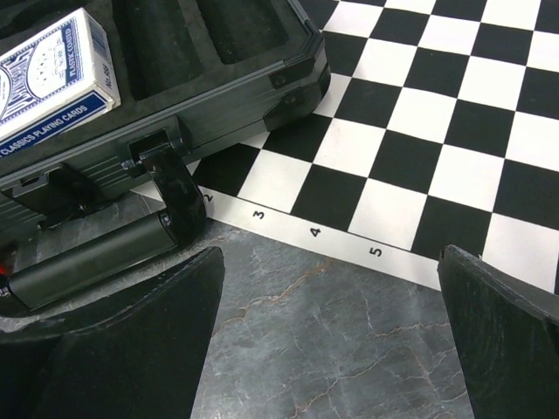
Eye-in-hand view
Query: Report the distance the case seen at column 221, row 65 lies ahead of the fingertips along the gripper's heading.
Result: Approximately 0.112 metres.
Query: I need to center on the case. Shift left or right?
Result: Left!
